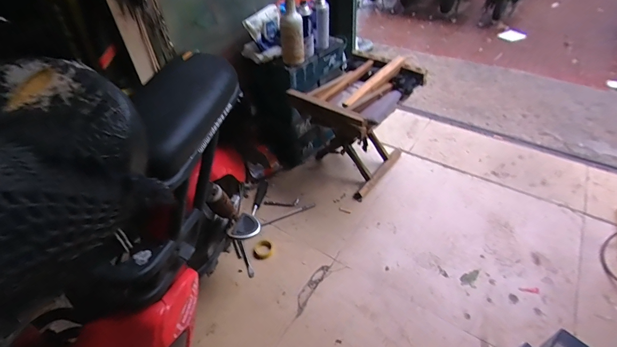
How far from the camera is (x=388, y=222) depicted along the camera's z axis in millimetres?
1054

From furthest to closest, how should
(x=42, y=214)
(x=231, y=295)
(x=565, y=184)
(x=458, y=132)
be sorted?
(x=458, y=132), (x=565, y=184), (x=231, y=295), (x=42, y=214)

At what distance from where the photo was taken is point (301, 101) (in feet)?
3.35

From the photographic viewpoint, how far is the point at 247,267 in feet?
3.13

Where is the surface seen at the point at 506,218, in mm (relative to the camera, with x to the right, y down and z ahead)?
(656, 148, 1074)

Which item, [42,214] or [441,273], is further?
[441,273]

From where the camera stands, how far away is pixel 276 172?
1.23m

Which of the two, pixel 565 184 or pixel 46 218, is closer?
pixel 46 218

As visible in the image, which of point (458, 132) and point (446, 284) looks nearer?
point (446, 284)

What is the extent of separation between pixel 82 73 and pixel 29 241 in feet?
0.59

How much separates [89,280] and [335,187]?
0.85 m

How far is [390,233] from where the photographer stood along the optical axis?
1.03 metres

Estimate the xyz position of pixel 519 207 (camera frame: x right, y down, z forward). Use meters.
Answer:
(0.731, 0.118, 1.124)

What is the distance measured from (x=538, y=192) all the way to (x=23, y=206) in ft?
4.70

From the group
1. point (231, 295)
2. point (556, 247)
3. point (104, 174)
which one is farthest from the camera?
point (556, 247)

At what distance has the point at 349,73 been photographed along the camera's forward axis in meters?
1.19

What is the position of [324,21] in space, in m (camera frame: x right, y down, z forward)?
(0.055, -0.509, 1.085)

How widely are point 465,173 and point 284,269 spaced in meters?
0.80

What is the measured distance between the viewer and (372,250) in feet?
3.22

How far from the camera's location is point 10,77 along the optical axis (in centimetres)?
32.7

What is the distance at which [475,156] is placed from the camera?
4.379 feet

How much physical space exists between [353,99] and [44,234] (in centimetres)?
93.3

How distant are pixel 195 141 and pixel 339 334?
1.945 feet
